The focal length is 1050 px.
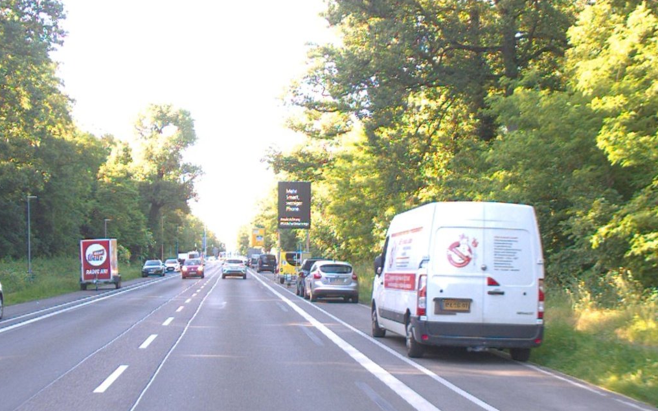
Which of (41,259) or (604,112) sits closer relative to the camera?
(604,112)

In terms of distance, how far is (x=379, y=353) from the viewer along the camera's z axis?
17.4 m

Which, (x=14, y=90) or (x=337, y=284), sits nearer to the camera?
(x=337, y=284)

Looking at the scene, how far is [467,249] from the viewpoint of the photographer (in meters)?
16.5

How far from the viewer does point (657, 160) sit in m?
25.0

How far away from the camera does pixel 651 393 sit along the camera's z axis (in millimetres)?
12737

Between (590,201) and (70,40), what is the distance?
34.6 metres

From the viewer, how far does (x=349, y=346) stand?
18.9m

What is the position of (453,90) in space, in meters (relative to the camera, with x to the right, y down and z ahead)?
(5.61, -4.95, 48.09)

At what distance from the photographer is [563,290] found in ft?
107

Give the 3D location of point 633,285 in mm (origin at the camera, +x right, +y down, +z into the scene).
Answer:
(7208, 1815, 25259)

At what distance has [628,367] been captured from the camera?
1451cm

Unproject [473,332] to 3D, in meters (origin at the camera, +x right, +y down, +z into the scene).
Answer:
(2.23, 1.88, 16.31)

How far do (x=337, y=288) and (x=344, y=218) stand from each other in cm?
3998

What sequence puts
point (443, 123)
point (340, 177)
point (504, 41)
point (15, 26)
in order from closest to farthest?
point (504, 41) < point (15, 26) < point (443, 123) < point (340, 177)

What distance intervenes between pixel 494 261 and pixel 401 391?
4.53m

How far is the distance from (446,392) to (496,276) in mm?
4253

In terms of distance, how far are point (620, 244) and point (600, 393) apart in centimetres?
1617

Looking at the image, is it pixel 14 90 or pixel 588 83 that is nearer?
pixel 588 83

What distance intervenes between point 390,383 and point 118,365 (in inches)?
162

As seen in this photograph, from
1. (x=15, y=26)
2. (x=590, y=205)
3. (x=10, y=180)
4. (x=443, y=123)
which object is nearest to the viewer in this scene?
(x=590, y=205)

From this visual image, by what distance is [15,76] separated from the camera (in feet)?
174

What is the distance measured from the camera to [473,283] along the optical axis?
1641 cm
